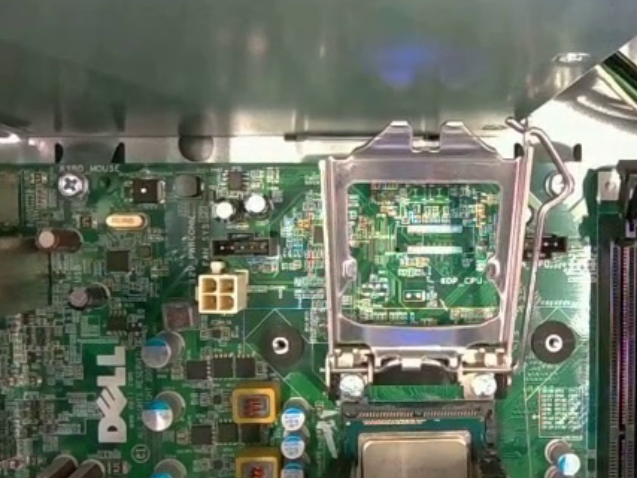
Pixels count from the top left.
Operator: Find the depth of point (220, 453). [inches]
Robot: I'd say 6.6 inches.
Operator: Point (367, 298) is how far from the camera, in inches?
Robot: I'd estimate 6.5 inches.
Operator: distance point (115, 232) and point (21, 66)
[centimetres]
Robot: Roughly 7.0 centimetres.
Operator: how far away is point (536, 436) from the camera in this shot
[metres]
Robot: I'd say 0.161 metres.
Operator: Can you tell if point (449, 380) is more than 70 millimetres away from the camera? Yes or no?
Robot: yes
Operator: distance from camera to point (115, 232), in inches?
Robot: That's 6.7 inches.
